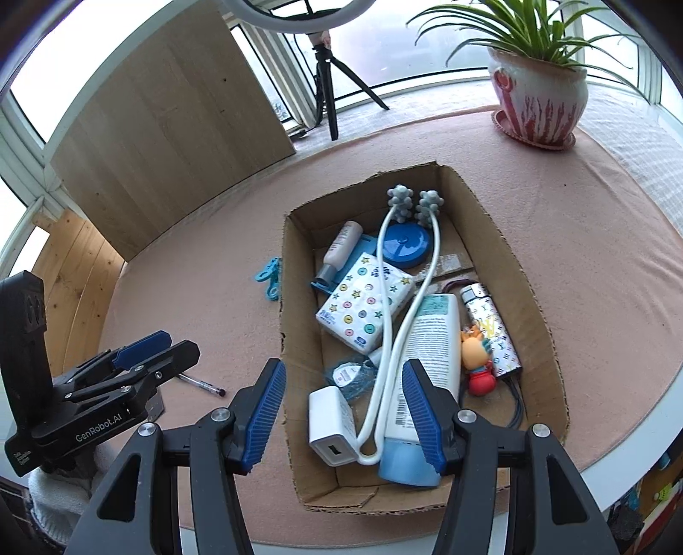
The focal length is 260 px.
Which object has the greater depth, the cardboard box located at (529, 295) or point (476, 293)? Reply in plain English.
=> Point (476, 293) is more distant.
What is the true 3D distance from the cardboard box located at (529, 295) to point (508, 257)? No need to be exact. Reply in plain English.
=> That's roughly 3 cm.
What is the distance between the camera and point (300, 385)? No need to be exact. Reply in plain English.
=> Point (300, 385) sits about 18 cm away.
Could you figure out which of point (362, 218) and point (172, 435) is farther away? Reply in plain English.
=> point (362, 218)
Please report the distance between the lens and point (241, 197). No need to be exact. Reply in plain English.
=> Its depth is about 43 cm.
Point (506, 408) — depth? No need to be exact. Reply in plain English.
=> Somewhere near 15 cm.
